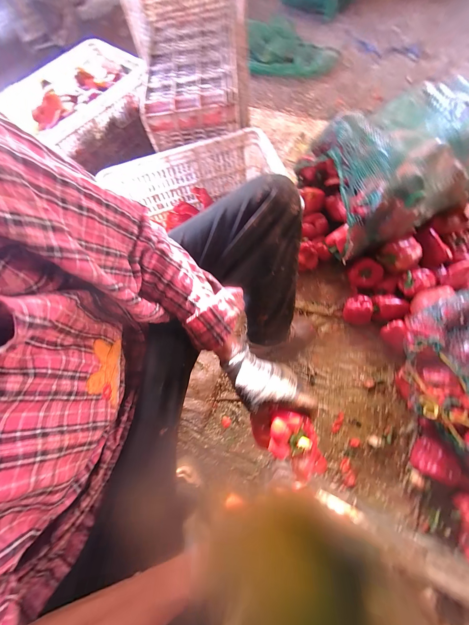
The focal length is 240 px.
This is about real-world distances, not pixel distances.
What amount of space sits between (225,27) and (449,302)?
117.3cm

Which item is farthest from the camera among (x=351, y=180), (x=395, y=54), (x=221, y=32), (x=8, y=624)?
(x=395, y=54)

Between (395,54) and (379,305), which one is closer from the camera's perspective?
(379,305)

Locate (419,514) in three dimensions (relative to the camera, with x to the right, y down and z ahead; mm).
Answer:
(470, 514, 615)

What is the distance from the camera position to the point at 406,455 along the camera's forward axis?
65.5 cm

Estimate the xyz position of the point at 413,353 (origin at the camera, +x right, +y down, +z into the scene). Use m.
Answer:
(0.463, 0.106, 0.626)

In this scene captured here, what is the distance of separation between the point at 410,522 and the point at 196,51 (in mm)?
1507

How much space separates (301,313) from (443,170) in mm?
555

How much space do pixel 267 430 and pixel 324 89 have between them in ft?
5.750

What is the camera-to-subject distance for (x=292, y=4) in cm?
171.2

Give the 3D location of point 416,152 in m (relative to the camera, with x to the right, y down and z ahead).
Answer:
(0.513, -0.452, 0.681)

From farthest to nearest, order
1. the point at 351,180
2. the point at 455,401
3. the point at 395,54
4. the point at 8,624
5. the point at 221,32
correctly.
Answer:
the point at 395,54
the point at 221,32
the point at 351,180
the point at 455,401
the point at 8,624

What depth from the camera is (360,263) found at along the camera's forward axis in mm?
789

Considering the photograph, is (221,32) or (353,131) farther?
(221,32)

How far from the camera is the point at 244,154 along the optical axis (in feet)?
2.642

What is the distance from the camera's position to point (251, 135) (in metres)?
0.758

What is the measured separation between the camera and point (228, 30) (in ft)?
2.843

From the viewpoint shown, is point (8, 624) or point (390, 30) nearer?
point (8, 624)

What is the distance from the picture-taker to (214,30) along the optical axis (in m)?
0.857

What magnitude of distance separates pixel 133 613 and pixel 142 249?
38.4 centimetres

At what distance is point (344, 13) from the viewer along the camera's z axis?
1.542 meters

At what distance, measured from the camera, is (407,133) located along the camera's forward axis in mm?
757

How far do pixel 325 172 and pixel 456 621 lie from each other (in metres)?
1.253
